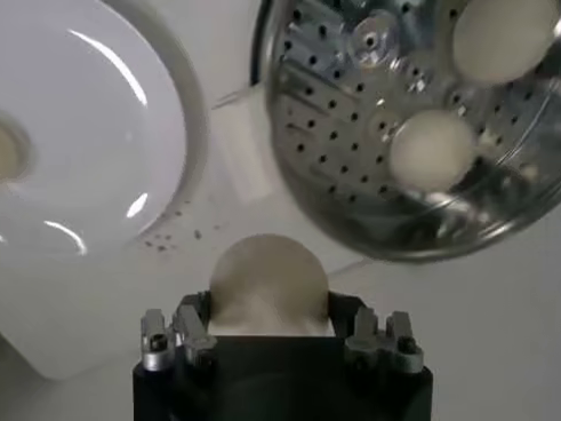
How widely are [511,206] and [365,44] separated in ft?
0.637

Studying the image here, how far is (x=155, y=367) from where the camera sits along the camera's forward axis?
5.48 inches

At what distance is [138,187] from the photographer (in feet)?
1.542

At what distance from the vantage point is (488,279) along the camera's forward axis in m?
0.511

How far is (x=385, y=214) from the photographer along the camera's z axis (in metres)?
0.391

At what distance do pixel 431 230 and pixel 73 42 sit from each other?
0.416 metres

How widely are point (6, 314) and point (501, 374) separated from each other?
0.647 m

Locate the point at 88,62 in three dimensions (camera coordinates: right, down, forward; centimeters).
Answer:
(-21.3, -16.4, 39.7)

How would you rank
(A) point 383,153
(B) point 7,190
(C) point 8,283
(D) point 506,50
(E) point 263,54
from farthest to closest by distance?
1. (C) point 8,283
2. (B) point 7,190
3. (A) point 383,153
4. (D) point 506,50
5. (E) point 263,54

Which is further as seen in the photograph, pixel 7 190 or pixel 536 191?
pixel 7 190

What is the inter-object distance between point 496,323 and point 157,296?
0.453m

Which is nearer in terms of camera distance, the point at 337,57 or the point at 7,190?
the point at 337,57

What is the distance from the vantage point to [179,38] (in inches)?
16.24

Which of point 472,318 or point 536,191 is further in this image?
point 472,318

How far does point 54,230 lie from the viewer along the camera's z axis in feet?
1.552

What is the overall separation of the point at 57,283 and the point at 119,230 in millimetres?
133

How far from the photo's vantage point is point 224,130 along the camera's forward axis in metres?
0.282

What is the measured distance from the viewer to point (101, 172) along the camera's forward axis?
1.492 feet

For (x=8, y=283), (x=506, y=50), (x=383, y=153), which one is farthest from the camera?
(x=8, y=283)

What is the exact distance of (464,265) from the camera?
0.545m

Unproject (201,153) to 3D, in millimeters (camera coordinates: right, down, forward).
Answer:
(-102, -73, 476)

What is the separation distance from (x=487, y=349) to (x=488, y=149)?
221mm

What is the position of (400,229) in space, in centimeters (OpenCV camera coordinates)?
(11.6, 1.8, 37.4)
